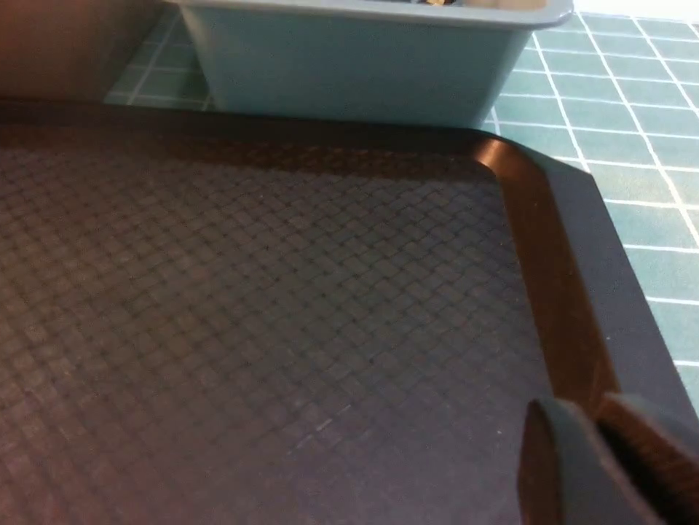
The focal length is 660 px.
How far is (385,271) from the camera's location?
12.48 inches

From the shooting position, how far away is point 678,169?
0.404m

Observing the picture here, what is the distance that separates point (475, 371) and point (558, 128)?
224 mm

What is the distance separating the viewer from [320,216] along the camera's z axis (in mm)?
346

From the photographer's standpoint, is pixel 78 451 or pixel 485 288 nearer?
pixel 78 451

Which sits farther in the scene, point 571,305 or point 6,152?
point 6,152

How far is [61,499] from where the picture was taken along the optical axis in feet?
0.729

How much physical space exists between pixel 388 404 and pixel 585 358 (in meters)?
0.079

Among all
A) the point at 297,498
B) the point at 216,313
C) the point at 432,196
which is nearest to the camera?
the point at 297,498

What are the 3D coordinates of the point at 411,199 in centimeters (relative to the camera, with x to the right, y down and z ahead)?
(3.4, -3.4, 36.1)

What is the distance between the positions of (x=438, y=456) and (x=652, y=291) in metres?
0.150

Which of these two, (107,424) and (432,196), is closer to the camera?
(107,424)

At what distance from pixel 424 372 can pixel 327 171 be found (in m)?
0.149

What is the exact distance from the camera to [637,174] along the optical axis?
397 millimetres

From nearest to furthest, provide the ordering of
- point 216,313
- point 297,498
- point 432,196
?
1. point 297,498
2. point 216,313
3. point 432,196

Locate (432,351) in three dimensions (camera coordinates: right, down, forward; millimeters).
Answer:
(35, 38, 280)

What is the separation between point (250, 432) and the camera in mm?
247

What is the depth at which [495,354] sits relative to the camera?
0.283 metres

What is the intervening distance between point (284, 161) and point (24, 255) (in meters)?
0.145

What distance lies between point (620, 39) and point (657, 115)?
12.5cm

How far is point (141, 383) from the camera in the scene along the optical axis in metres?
0.260

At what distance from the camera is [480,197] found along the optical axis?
1.202ft

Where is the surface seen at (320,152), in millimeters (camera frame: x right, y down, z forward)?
(-17, -65, 389)
